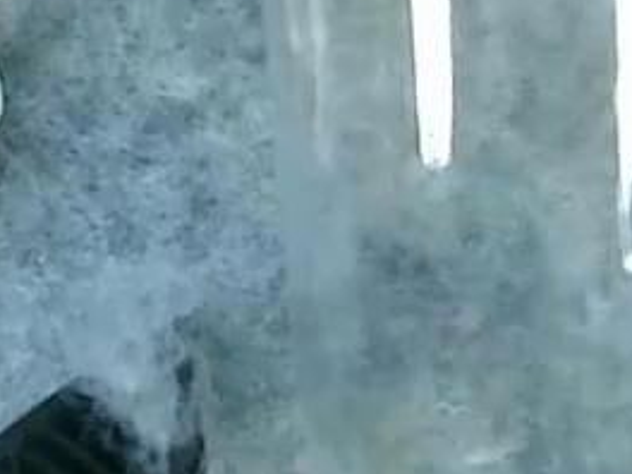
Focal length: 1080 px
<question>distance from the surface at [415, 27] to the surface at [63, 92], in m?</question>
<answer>Around 0.037 meters</answer>
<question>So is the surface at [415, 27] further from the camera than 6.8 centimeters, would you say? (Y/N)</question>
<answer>Y</answer>
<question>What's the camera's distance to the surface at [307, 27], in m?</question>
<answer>Around 0.109 meters</answer>
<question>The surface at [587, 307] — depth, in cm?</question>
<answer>Around 11.4 centimeters</answer>
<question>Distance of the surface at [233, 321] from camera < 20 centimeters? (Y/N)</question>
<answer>Y</answer>
